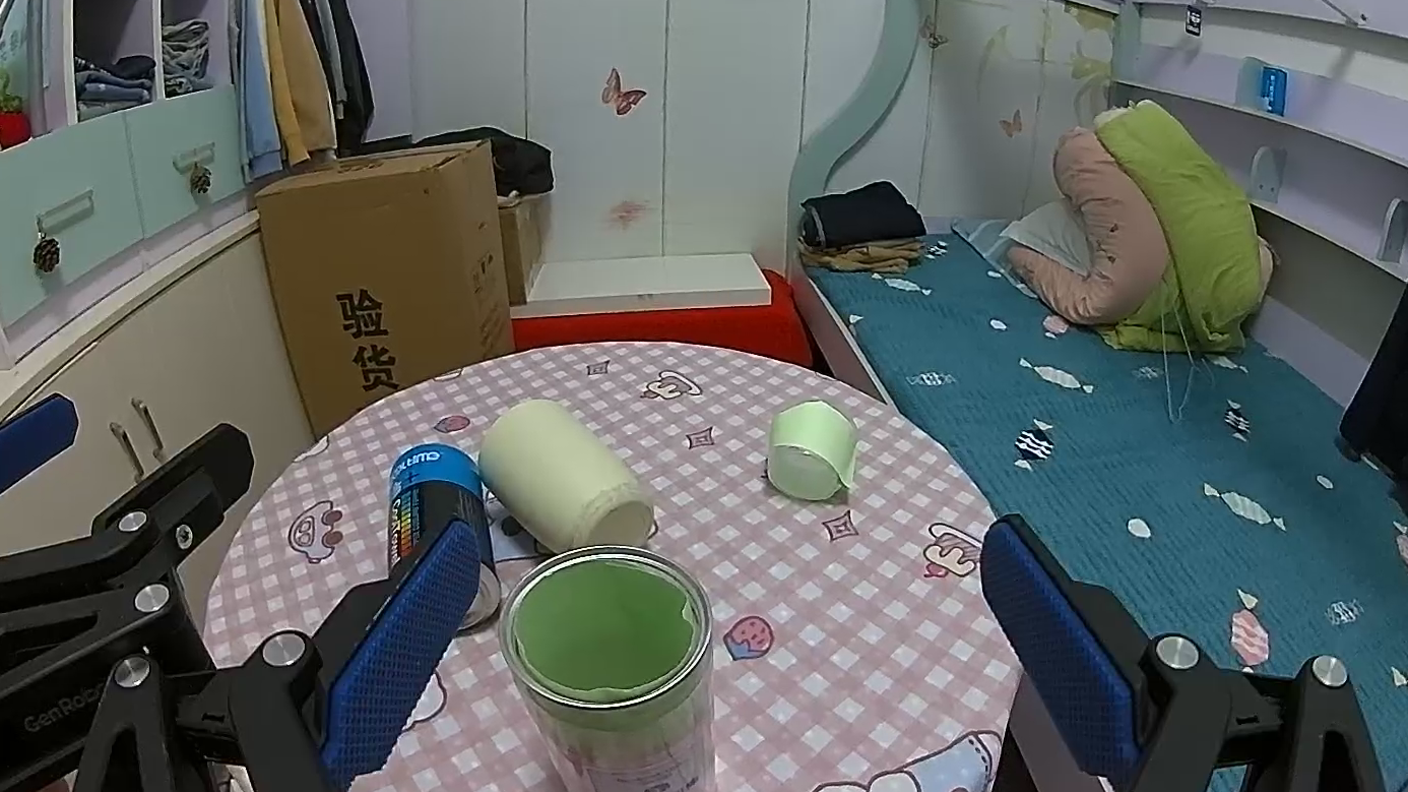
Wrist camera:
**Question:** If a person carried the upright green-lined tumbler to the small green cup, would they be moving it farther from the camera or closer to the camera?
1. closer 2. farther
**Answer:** 2

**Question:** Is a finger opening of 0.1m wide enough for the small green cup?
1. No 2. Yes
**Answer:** 2

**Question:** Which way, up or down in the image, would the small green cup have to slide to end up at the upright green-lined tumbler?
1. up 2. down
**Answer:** 2

